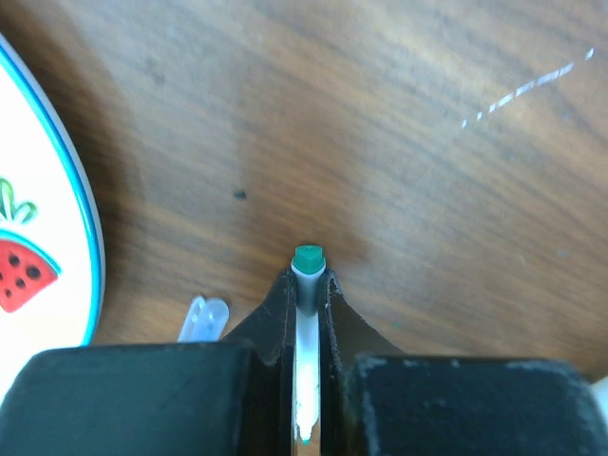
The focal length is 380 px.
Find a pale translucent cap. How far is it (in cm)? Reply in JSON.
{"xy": [202, 318], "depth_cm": 15.5}
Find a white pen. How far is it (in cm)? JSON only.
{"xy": [306, 328], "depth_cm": 14.9}
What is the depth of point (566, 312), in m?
0.165
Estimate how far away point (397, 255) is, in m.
0.150
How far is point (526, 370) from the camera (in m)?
0.033
